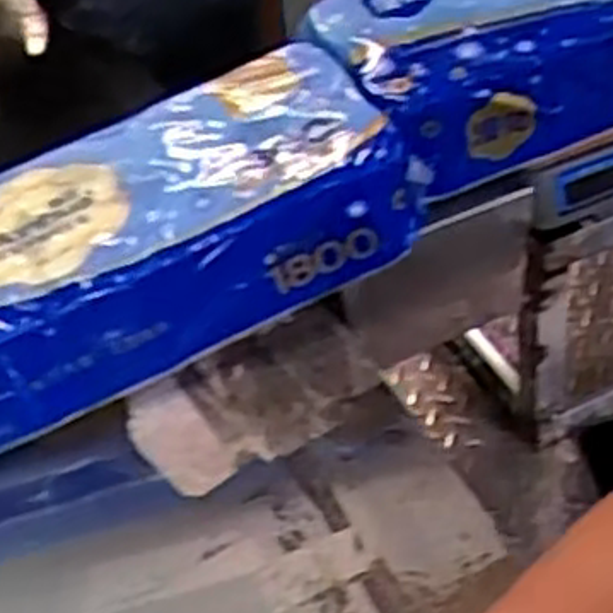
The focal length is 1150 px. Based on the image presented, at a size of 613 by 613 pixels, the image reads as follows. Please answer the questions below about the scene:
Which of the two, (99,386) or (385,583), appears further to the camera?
(99,386)

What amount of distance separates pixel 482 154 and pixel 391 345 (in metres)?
0.236

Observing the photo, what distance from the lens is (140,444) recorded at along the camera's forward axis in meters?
0.988

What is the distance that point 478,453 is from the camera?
1.319 meters

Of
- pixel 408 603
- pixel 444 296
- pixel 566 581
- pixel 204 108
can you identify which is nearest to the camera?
pixel 566 581

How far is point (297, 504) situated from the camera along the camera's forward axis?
3.018 ft

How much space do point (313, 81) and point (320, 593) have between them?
46.0 cm

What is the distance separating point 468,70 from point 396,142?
105 millimetres

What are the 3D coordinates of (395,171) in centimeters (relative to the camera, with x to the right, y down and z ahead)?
(7.5, -11.3, 97.2)

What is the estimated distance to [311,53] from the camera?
107.4 centimetres

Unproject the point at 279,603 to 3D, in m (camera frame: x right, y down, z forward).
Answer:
(-0.021, 0.221, 0.852)

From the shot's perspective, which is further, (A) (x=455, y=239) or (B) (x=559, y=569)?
(A) (x=455, y=239)

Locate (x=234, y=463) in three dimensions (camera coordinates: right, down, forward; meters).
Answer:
(-0.059, 0.131, 0.961)

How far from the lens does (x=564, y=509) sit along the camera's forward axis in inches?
49.60

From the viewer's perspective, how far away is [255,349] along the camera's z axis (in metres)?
1.063

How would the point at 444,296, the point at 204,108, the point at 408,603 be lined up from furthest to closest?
1. the point at 444,296
2. the point at 204,108
3. the point at 408,603

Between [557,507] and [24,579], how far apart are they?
1.986 ft

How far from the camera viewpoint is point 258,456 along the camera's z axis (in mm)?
961

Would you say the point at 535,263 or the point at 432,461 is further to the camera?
the point at 535,263

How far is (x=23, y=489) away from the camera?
99.5 cm

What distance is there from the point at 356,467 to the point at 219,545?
0.422 feet

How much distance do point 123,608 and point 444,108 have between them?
500 mm

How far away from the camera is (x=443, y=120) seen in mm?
1023
